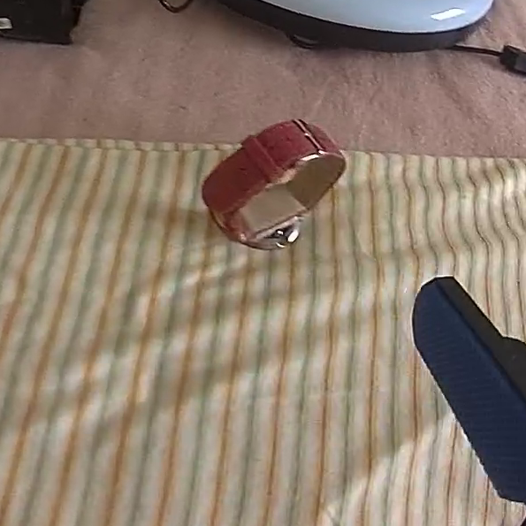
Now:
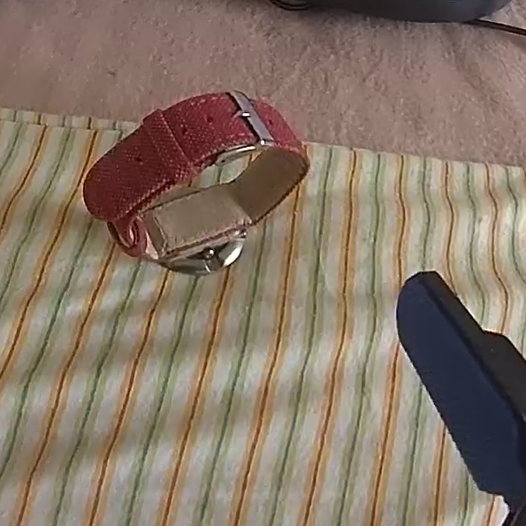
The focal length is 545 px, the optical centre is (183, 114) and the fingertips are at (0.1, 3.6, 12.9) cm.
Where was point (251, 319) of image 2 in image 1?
[315, 274]
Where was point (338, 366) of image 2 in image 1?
[377, 301]
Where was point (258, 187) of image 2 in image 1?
[310, 185]
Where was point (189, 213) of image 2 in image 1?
[262, 206]
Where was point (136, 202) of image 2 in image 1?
[242, 199]
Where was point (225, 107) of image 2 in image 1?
[295, 130]
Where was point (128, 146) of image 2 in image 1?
[234, 161]
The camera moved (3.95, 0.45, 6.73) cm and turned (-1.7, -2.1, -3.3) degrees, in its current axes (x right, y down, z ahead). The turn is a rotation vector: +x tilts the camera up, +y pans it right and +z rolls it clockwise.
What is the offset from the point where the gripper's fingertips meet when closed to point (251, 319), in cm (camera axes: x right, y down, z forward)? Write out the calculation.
In image 1: (315, 274)
Lens distortion: noticeable, but triangulation still works here
Without the rotation = (315, 274) rotated by (1.7, 2.1, 3.3) degrees = (326, 266)
Disparity in x = 326 - 251 = 75 px
Pixels from centre = 326 - 183 = 143 px
Depth = (focal length * move right - pixels from centre * move ahead) / disparity = (545 * 3.95 - 143 * 6.73) / 75 = (2152.75 - 962.39) / 75 = 1190.36 / 75 = 15.9 cm
Right of the camera ~ 2.1 cm
Down from the camera ~ 6.3 cm
Offset = (right, down, depth) - fingertips = (2.1, 6.3, 15.9) - (0.1, 3.6, 12.9) = (2.0, 2.7, 3.0) cm
Would closing now pinch that exact spot? no
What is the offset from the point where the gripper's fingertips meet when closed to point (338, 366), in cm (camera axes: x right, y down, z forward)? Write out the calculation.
In image 1: (377, 301)
Lens distortion: noticeable, but triangulation still works here
Without the rotation = (377, 301) rotated by (1.7, 2.1, 3.3) degrees = (387, 297)
Disparity in y = 297 - 366 = -69 px
Pixels from centre = 297 - 114 = 183 px
Depth = (focal length * move down - pixels from centre * move ahead) / disparity = (545 * 0.45 - 183 * 6.73) / (-69) = (245.25 - 1231.59) / (-69) = -986.34 / (-69) = 14.3 cm
Right of the camera ~ 4.5 cm
Down from the camera ~ 7.4 cm
Offset = (right, down, depth) - fingertips = (4.5, 7.4, 14.3) - (0.1, 3.6, 12.9) = (4.4, 3.8, 1.4) cm
Would closing now pinch that exact spot? no
